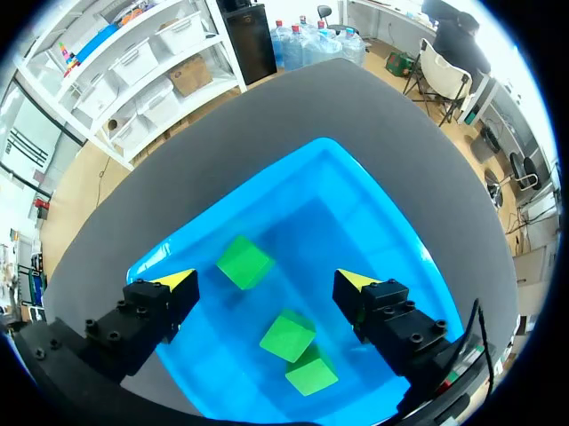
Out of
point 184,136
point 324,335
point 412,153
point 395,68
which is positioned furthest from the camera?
point 395,68

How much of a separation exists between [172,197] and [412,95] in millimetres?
1868

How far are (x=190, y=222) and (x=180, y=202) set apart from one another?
106 mm

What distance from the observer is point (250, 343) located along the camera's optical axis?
0.133 meters

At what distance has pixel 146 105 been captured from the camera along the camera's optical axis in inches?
34.69

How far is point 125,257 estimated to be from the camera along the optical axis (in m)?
0.184

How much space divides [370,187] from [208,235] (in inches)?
3.95

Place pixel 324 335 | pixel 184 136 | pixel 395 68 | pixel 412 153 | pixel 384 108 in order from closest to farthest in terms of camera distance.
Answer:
pixel 324 335, pixel 412 153, pixel 384 108, pixel 184 136, pixel 395 68

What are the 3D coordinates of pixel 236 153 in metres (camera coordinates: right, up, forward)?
(-0.042, 0.062, 0.205)

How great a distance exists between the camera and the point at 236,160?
7.96 inches

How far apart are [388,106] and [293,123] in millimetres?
142

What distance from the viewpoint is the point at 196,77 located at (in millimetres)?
1040

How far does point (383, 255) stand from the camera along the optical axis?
0.117 metres

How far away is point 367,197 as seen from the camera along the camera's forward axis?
0.334ft

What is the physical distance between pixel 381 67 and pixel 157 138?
2170 mm

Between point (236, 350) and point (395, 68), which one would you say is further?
point (395, 68)

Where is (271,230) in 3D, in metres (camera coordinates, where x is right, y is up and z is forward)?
(-0.002, -0.020, 0.165)

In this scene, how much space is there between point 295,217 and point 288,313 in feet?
0.271

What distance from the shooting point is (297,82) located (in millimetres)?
236

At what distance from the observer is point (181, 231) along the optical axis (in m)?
0.105

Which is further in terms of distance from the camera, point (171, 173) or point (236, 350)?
point (171, 173)

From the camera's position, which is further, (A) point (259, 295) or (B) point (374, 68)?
(B) point (374, 68)

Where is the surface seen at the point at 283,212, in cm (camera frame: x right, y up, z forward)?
(0.8, -0.4, 15.6)
